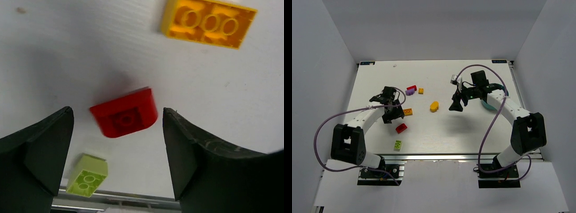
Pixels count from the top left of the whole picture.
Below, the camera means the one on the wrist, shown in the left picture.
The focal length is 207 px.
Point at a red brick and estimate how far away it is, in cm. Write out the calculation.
Pixel: (125, 116)
Opposite edges: (98, 124), (154, 104)
Size in pixels = √((154 − 98)² + (124 − 104)²) = 59 px
Actual size ≈ 5.7 cm
Distance = focal length × actual size / size in pixels = 207 × 5.7 / 59 = 20.0 cm
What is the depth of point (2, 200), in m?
0.068
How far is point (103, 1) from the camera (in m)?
0.156
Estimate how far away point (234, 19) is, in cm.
15.3
